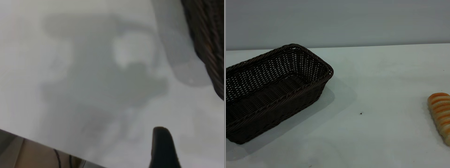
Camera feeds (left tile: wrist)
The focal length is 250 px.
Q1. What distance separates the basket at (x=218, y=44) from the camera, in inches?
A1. Approximately 8.9 inches.

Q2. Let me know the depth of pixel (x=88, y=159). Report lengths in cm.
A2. 33.1 centimeters from the camera.

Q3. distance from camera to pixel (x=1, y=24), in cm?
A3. Roughly 29.9 centimeters.

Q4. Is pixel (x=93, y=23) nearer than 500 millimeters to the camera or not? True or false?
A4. True

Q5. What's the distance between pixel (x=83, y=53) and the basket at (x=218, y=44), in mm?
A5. Close to 156 millimeters.

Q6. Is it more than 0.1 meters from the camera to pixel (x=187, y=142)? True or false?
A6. True

